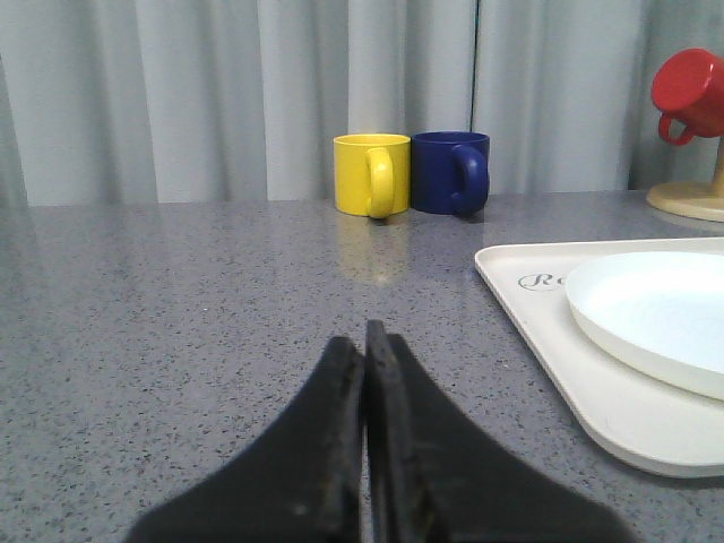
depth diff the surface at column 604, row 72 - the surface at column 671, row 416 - 39 centimetres
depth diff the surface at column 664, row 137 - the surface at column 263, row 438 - 51 centimetres
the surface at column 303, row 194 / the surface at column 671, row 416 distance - 51 centimetres
